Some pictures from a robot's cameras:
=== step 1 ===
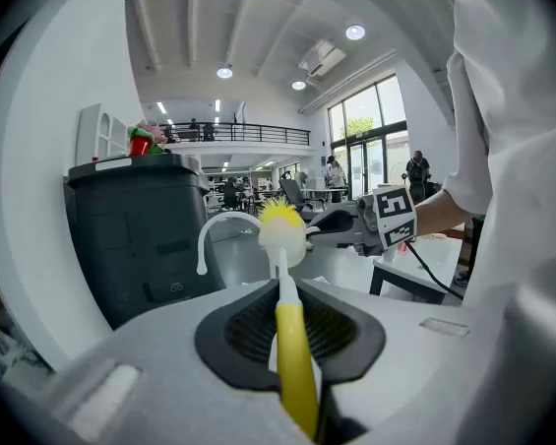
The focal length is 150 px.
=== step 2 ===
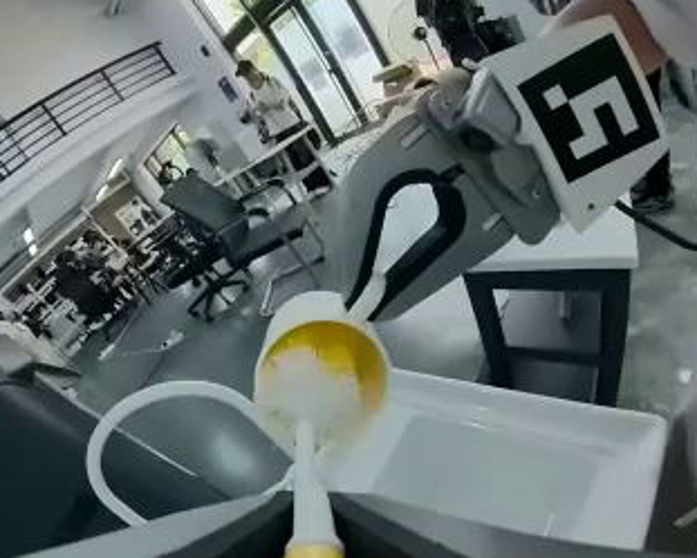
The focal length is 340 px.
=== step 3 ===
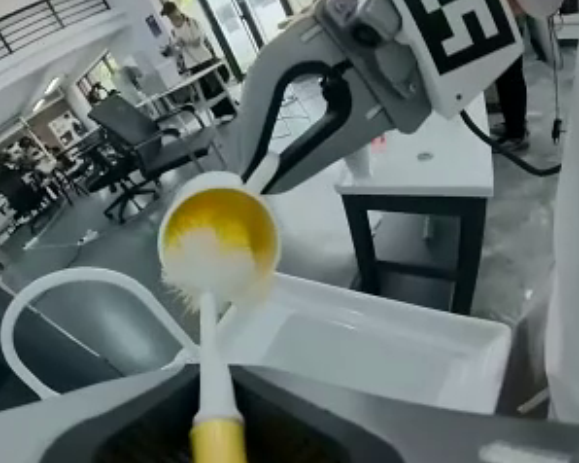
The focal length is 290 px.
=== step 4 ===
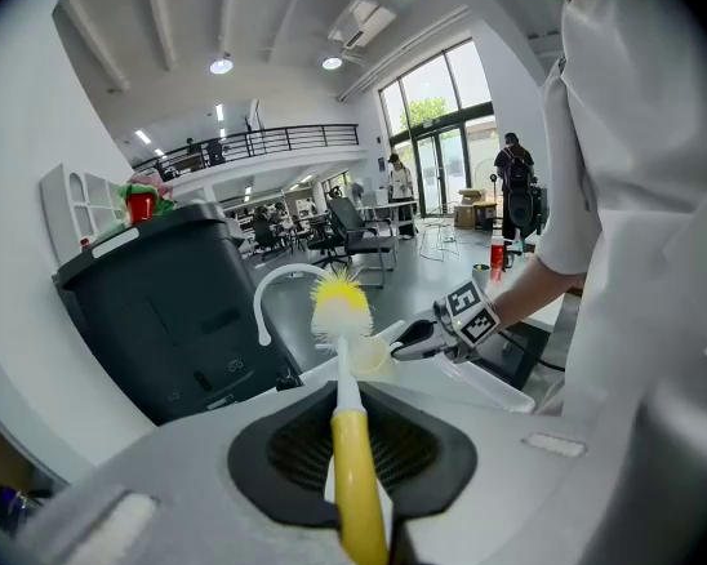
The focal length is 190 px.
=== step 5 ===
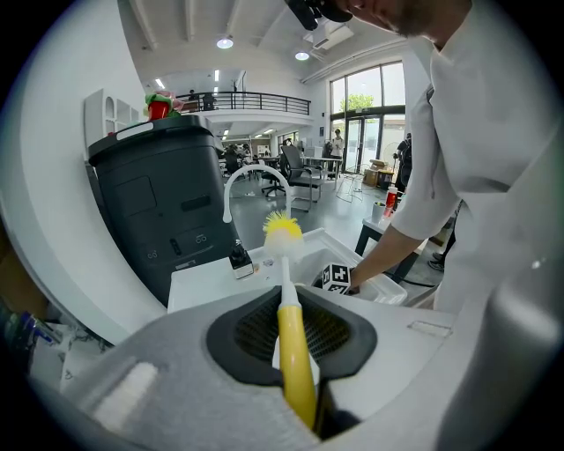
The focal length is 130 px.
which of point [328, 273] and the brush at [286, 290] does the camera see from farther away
point [328, 273]
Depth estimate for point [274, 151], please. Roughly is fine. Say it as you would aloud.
five hundred twenty-one centimetres
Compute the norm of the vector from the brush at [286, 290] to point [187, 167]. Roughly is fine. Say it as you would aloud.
fifty-four centimetres
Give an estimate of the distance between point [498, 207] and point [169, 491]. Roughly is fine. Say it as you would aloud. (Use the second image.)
sixty-five centimetres
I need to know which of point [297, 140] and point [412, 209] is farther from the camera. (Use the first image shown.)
point [297, 140]
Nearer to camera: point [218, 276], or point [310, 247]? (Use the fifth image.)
point [218, 276]
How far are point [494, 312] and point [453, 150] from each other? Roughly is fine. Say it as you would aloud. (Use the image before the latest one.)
five hundred fifty-six centimetres
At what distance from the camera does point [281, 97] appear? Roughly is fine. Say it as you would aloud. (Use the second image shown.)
three hundred twenty-eight centimetres
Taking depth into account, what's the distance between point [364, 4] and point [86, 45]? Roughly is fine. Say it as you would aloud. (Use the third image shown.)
six hundred fifty-eight centimetres
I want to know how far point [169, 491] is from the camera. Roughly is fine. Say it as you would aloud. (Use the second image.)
forty-eight centimetres
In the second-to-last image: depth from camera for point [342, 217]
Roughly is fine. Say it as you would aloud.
one hundred ninety-five centimetres
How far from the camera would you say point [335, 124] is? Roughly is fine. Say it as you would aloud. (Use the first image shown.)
five hundred twenty centimetres
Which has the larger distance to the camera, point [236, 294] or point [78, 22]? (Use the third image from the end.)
point [78, 22]
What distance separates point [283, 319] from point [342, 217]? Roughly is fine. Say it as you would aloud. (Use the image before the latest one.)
one hundred twenty-two centimetres
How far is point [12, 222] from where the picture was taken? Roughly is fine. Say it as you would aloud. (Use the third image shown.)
three hundred forty-three centimetres
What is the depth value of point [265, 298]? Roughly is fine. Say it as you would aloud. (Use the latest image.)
eight centimetres
